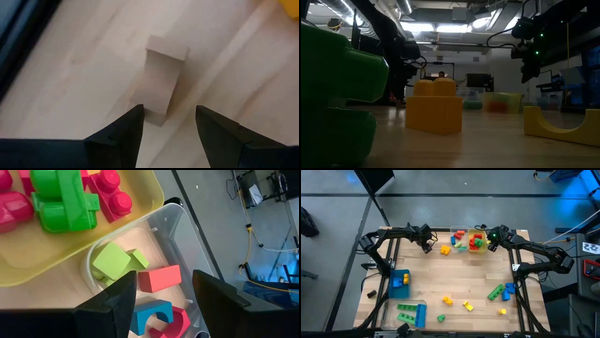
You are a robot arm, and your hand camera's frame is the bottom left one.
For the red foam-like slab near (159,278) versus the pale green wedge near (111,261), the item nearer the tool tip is the pale green wedge.
